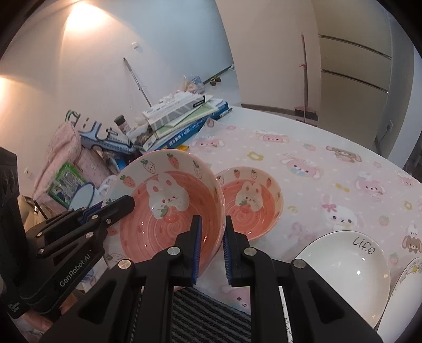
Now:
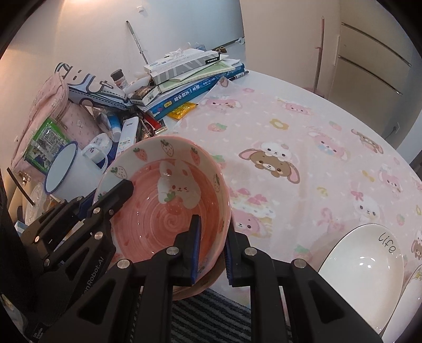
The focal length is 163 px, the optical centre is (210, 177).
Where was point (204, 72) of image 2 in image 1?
[192, 116]
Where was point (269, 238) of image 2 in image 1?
hidden
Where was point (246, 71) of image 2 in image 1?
[230, 108]
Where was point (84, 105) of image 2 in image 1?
[94, 150]
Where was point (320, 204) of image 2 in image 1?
[290, 220]
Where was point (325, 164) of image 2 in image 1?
[296, 185]
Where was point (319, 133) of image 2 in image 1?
[292, 158]
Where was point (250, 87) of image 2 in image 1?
[232, 124]
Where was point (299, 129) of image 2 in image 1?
[273, 158]
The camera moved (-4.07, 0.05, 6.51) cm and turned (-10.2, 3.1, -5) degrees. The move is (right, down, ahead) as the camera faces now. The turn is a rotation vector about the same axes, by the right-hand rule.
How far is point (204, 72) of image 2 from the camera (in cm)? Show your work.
Same point in image 1: (192, 116)
Lens distortion: too large to triangulate
Estimated depth ≈ 33.2 cm
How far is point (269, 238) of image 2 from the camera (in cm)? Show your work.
Same point in image 1: hidden, so can't triangulate
Estimated depth ≈ 17.9 cm
